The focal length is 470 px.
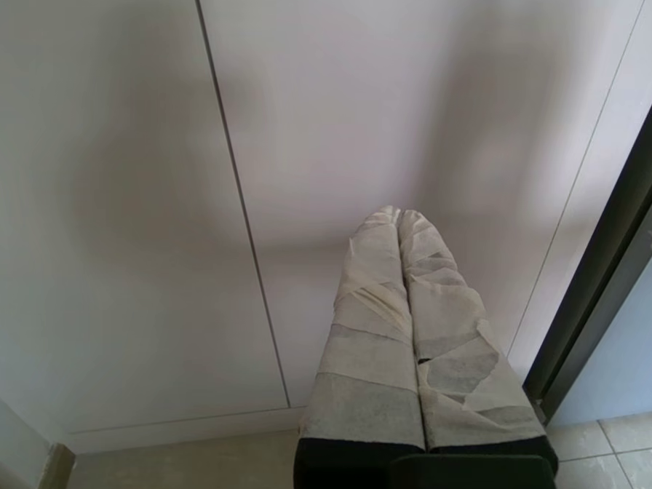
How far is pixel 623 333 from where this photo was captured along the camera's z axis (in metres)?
0.788

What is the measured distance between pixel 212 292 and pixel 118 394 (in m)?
0.326

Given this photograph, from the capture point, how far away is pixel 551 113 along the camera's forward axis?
1.866ft

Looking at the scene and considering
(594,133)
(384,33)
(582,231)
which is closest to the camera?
(384,33)

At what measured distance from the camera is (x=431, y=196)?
2.098ft

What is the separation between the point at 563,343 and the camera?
0.919 metres

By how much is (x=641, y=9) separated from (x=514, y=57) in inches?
5.57

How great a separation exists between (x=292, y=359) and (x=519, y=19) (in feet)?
2.115

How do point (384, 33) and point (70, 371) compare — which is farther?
point (70, 371)

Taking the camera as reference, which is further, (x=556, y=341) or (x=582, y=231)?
(x=556, y=341)

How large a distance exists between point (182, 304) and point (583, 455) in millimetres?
928

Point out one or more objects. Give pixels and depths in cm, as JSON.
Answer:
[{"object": "cabinet doors", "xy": [108, 202], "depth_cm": 58.7}]

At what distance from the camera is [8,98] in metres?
0.488

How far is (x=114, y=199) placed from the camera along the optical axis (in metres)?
0.584

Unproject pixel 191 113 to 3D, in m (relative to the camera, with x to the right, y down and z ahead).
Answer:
(-0.143, -0.140, 0.520)

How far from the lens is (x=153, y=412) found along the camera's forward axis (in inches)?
36.89

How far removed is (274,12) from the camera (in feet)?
1.504

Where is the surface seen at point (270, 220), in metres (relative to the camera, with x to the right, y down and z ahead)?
(-0.073, -0.032, 0.637)
